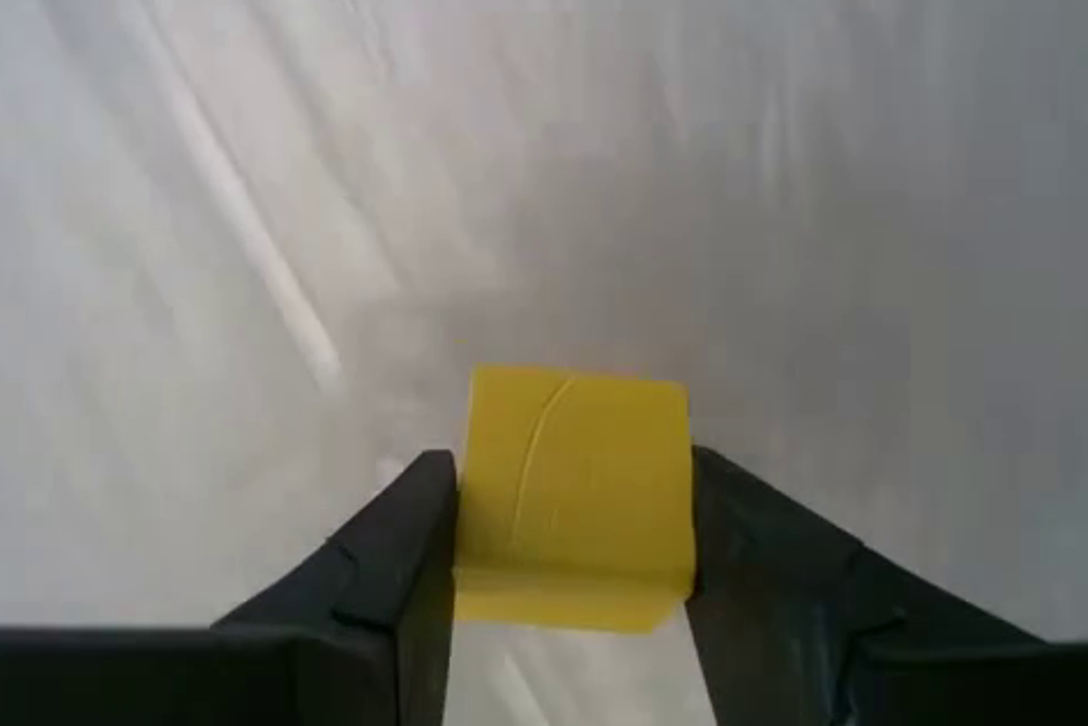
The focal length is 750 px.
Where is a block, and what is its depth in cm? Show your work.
Pixel: (572, 498)
Edges: (460, 492), (693, 508)
Apparent size = sqrt((693 - 460)^2 + (508 - 492)^2) = 234 px
Physical size ≈ 2.9 cm
Depth = focal length * physical size / apparent size = 750 * 2.9 / 234 = 9.3 cm
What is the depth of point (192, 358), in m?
0.137
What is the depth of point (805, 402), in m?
0.125
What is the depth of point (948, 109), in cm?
11.5
